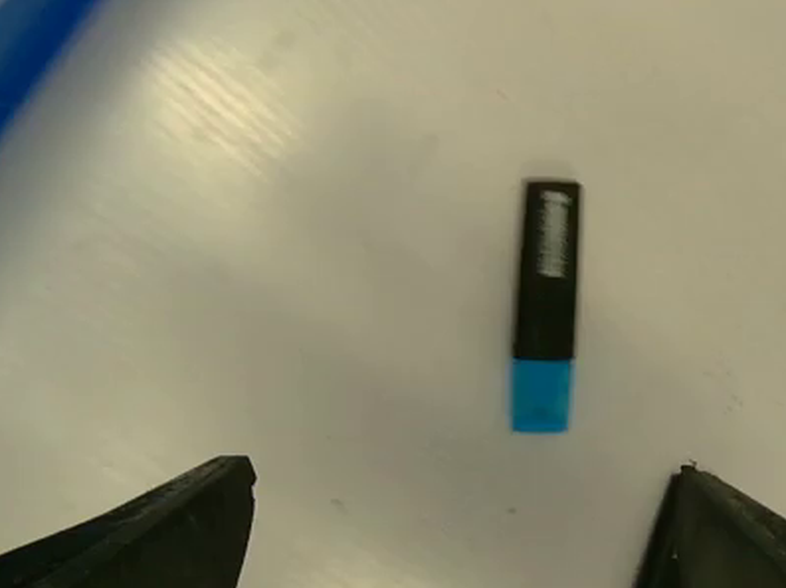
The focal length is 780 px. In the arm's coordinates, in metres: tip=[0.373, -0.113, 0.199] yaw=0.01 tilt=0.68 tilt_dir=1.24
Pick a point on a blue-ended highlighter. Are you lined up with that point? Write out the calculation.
Blue-ended highlighter: pixel (543, 349)
Where the gripper would land if lowered straight down: (363, 332)
Error right in the picture ≈ 0.071 m
Error up in the picture ≈ -0.007 m
Picture right, in the arm's axes = (cos(yaw), sin(yaw)) = (cos(0.01), sin(0.01)) = (1.000, 0.010)
Picture up, in the arm's axes = (-sin(yaw), cos(yaw)) = (-0.010, 1.000)
Move = error right × picture right + error up × picture up = 0.071 × (1.000, 0.010) + (-0.007) × (-0.010, 1.000) = (0.071, -0.006) m
Target = tip + move = (0.373, -0.113) + (0.071, -0.006) = (0.444, -0.119) m
Length of the move = √(0.071² + (-0.006)²) = 0.071 m
Lined up (within 0.02 m)? 0.071 ≥ 0.02, so no
